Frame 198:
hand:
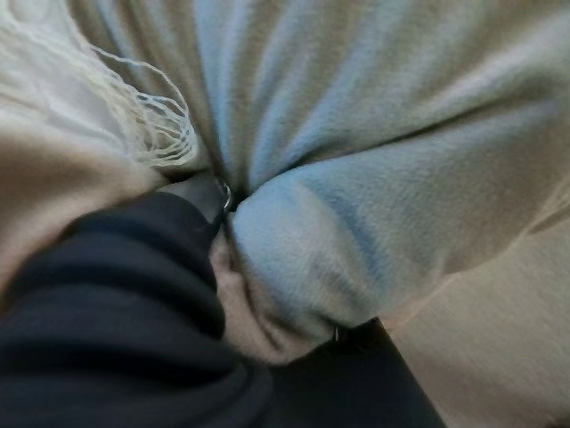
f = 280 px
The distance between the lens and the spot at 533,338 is 29 cm.
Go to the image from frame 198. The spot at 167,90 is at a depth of 9 cm.
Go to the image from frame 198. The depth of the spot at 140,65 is 9 cm.
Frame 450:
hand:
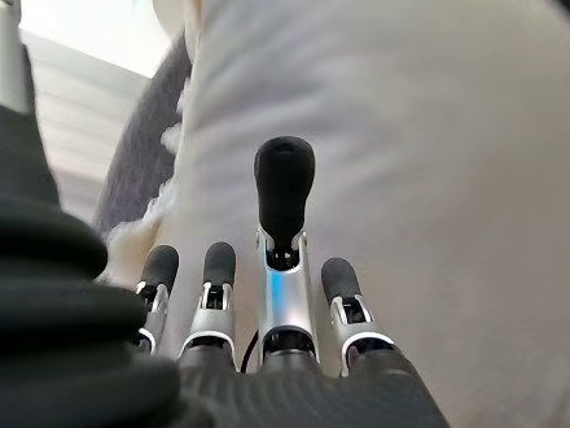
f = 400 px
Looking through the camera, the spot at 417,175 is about 19 cm away.
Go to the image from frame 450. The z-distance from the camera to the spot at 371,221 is 18 cm.
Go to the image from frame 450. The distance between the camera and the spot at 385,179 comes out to 19 cm.
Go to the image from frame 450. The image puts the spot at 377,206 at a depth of 18 cm.
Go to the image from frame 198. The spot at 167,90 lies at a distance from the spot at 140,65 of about 1 cm.
